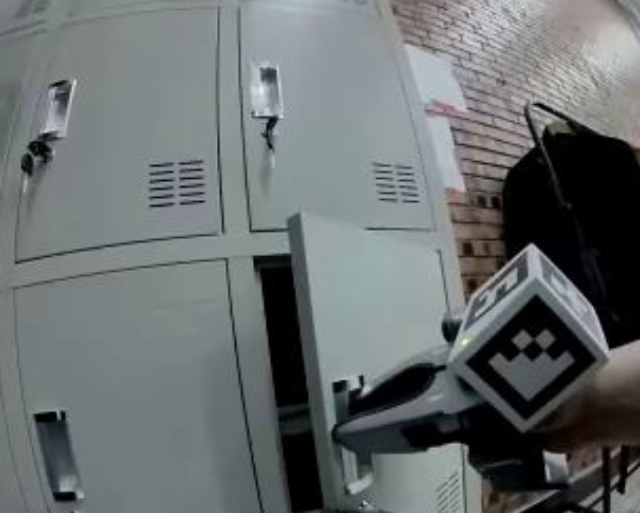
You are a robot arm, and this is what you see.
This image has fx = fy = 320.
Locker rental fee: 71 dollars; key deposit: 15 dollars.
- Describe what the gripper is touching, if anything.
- The gripper is touching the handle of a partly open locker door.
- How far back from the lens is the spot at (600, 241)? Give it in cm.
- Approximately 76.5 centimeters.
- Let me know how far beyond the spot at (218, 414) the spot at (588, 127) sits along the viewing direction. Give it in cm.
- The spot at (588, 127) is 63.8 centimeters farther back.
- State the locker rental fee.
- The locker rental fee is 71 dollars.
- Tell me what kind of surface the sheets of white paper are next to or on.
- The white sheets are on the brick wall beside the lockers.
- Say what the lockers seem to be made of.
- The lockers seem to be made of painted metal.
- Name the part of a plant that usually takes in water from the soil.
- The roots
